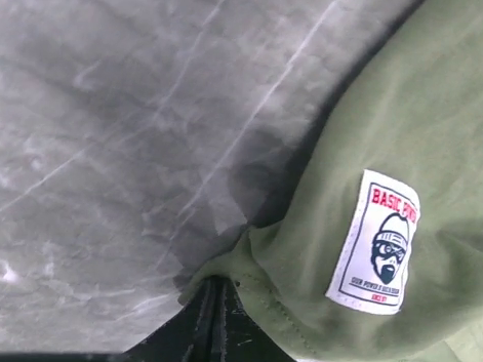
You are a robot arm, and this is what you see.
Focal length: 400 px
**If I'm looking through this camera, how far away is the white label at (369, 281)? Measure in cm.**
14.4

**Please, the length of the white label at (369, 281)? Measure in cm.**
4.9

**Compute the depth of the cloth at (453, 113) in camera coordinates. Measure in cm.**
12.5

